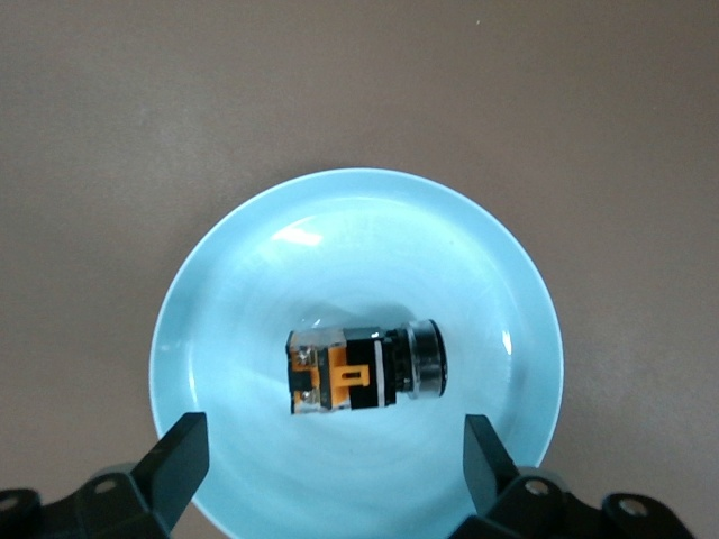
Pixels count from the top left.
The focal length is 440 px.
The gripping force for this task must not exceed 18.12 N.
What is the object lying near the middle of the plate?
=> A push-button switch.
distance from camera to the surface at x=592, y=120?
=> It's roughly 8.5 inches from the lens.
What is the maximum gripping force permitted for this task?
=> 18.12 N.
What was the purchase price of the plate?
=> The photo cannot show its price.
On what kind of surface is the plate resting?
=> A plain brownish-grey surface.
Compare the surface at x=682, y=454 with the orange switch at x=366, y=371: which one is closer to the camera?
=> The orange switch at x=366, y=371 is nearer the lens.
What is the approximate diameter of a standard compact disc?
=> A standard compact disc is approximately 12 centimetres in diameter.
